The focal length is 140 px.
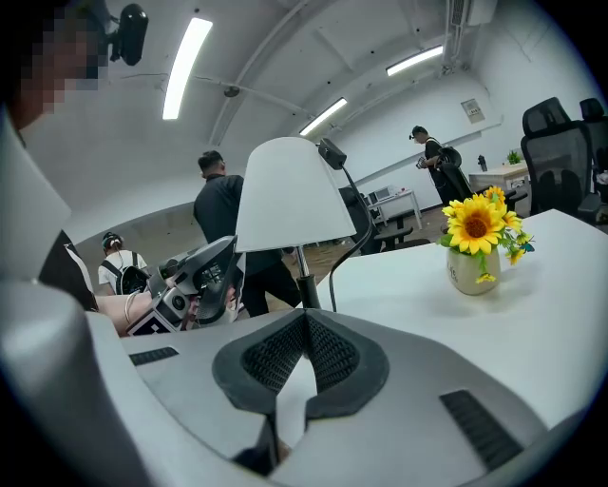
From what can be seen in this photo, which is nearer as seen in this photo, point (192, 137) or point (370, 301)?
point (370, 301)

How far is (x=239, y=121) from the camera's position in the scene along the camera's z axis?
2.375m

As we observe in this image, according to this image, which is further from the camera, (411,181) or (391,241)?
(411,181)

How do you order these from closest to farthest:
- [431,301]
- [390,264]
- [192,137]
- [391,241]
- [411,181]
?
[431,301] → [390,264] → [391,241] → [192,137] → [411,181]

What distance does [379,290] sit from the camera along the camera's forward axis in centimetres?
34.8

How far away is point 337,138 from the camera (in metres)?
3.570

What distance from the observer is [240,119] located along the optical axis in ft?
7.666

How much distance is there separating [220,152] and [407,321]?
3.968m

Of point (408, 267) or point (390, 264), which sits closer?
point (408, 267)

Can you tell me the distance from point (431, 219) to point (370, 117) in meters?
2.883

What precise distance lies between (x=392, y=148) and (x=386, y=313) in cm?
409.0

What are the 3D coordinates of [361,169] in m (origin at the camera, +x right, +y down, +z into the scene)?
(1.546, -1.932, 3.598)

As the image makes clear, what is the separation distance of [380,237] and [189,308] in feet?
3.106

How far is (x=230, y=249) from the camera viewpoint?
20.1 cm

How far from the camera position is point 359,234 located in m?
1.100

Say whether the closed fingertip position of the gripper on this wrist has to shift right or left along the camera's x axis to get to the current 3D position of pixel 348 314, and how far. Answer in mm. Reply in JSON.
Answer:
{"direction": "right", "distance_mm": 110}

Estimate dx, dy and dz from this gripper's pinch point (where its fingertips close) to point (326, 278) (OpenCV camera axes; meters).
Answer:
(0.091, 0.101, 0.458)

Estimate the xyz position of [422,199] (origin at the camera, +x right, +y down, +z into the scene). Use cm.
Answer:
(293.5, -102.0, 296.7)

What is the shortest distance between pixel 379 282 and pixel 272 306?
214.9 cm

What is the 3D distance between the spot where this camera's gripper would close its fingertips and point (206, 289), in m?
0.162

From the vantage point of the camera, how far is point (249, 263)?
822mm

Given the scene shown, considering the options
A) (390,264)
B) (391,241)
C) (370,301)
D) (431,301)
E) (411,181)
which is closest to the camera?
(431,301)

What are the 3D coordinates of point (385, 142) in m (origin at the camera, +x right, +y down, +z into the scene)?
(1.995, -2.441, 2.925)

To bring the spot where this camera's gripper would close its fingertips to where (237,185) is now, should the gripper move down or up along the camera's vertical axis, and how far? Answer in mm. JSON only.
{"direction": "up", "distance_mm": 380}

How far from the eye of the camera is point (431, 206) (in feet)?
9.457

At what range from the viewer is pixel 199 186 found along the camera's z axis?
2.542 meters

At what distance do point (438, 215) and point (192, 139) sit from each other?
5488 millimetres
